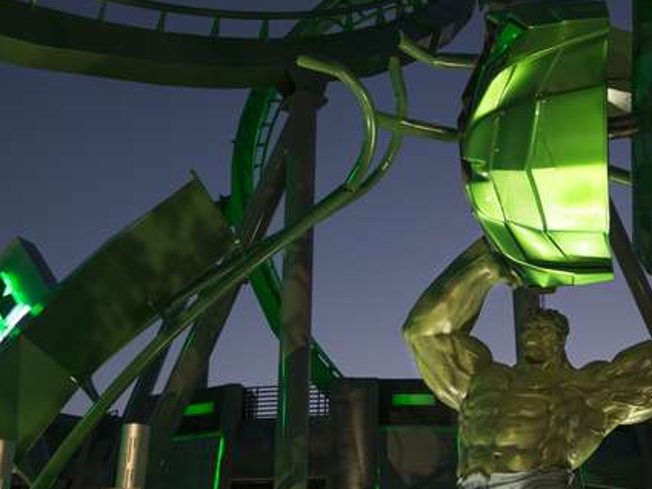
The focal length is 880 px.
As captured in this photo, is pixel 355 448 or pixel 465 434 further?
pixel 355 448

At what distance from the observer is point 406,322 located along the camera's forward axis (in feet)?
15.6

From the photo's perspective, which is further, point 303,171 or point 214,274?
point 303,171

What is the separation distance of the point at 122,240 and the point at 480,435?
5496mm

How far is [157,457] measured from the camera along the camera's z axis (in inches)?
635

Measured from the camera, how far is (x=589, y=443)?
4.37m

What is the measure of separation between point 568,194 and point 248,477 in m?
20.6

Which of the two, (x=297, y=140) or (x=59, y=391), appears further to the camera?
(x=297, y=140)

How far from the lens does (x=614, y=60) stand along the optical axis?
4486 millimetres

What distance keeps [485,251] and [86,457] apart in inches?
894

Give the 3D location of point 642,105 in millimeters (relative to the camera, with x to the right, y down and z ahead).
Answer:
(1342, -591, 3721)

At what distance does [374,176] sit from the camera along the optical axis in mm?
8353

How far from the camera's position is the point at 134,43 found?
630 inches

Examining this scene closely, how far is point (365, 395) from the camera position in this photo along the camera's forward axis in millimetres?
22773

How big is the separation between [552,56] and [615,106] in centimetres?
134

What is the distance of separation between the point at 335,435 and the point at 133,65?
433 inches

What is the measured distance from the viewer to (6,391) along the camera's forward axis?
8.43 metres

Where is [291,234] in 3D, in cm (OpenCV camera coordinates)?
(-38, -11, 966)

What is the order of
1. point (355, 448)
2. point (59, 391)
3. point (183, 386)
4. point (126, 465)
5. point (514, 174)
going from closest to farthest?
point (514, 174) → point (126, 465) → point (59, 391) → point (183, 386) → point (355, 448)

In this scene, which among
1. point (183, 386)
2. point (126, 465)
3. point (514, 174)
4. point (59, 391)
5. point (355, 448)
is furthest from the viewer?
point (355, 448)

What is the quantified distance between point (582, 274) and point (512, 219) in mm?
411

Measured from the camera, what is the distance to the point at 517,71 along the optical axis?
154 inches

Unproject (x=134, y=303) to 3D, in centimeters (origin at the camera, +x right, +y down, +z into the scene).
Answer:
(-200, 62, 926)
